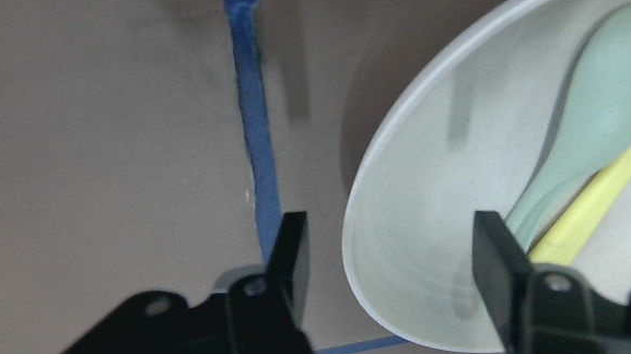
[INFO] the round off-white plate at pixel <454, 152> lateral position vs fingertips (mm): 25 right
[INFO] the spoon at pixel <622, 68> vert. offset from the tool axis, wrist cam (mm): 50 up
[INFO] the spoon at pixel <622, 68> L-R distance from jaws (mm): 79 right
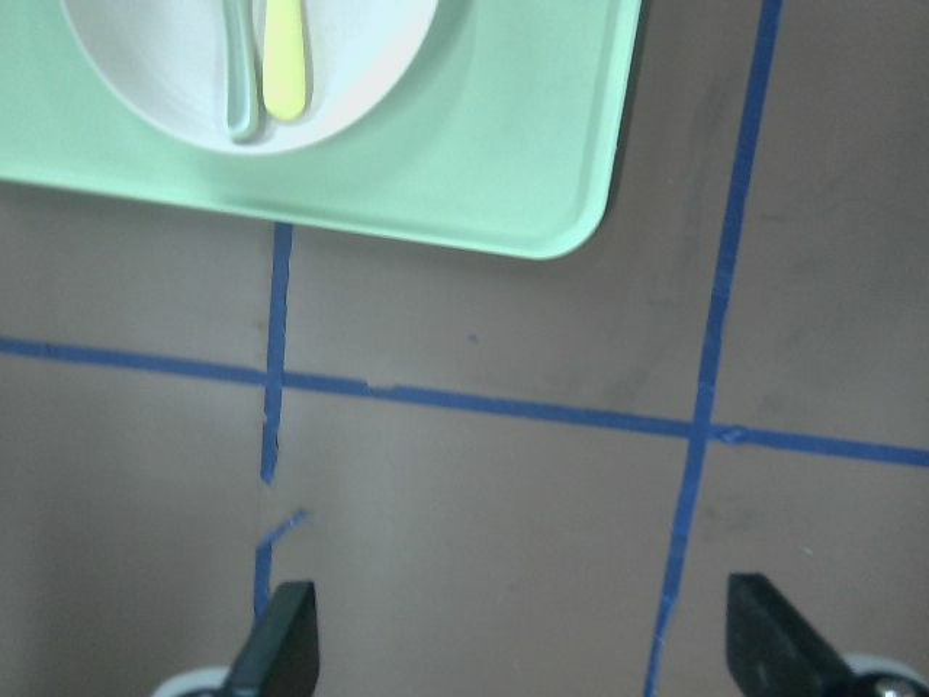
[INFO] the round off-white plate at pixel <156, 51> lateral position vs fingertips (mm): 177 left
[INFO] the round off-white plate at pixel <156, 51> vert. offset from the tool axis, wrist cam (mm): 194 up
